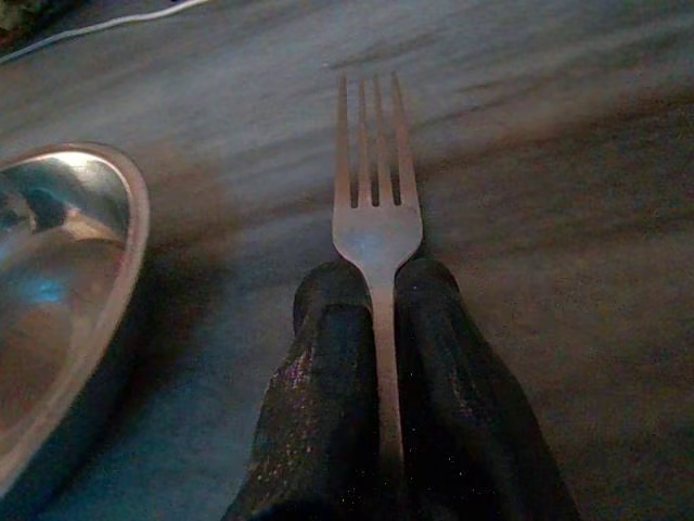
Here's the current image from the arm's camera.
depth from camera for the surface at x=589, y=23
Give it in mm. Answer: 147 millimetres
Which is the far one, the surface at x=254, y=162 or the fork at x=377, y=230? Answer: the surface at x=254, y=162
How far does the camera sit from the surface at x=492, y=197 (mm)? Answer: 118 millimetres
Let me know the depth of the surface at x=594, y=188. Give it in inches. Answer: 4.4 inches
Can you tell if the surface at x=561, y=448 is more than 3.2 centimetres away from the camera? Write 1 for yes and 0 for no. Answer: 1
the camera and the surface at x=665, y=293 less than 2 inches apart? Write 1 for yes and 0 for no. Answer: 0
